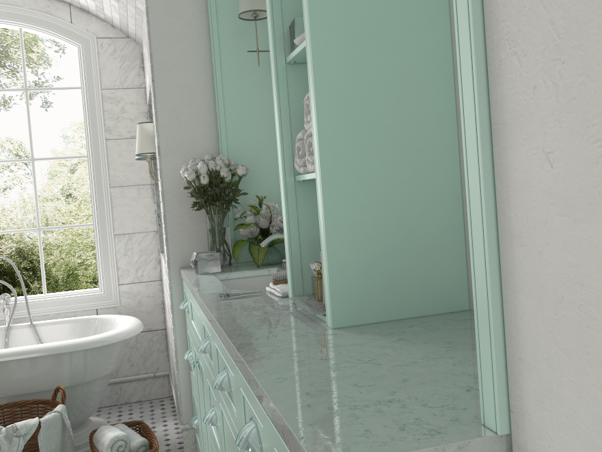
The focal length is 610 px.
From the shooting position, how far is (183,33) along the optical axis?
353 cm

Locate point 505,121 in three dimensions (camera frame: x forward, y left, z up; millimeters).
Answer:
(881, -298, 152)

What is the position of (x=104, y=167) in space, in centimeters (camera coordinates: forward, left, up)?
(459, 150, 45)

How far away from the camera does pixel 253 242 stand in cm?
348

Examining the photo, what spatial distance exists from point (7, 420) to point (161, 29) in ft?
7.82

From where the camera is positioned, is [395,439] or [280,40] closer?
[395,439]

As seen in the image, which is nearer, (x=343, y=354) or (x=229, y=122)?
(x=343, y=354)

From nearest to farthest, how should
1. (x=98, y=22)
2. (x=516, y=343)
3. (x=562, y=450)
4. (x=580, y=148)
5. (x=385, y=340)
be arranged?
(x=580, y=148) → (x=562, y=450) → (x=516, y=343) → (x=385, y=340) → (x=98, y=22)

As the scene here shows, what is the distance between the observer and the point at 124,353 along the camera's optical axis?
4.68 metres

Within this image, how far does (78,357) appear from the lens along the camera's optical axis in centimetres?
363

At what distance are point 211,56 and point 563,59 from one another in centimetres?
306

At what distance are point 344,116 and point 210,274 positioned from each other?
1.66 metres

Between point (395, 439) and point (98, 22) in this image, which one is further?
point (98, 22)

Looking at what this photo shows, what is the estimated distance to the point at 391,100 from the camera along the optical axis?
1752 mm

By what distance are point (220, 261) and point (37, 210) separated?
1.94m

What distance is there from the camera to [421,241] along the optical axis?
179cm

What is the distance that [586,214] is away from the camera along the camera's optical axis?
742 millimetres

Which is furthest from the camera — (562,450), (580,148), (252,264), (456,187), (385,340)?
(252,264)

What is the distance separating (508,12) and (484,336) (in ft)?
1.59

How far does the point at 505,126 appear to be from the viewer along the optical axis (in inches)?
34.7

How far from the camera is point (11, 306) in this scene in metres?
4.46

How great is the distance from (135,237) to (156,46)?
1.69m

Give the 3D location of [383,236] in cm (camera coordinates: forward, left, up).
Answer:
(176, -24, -3)
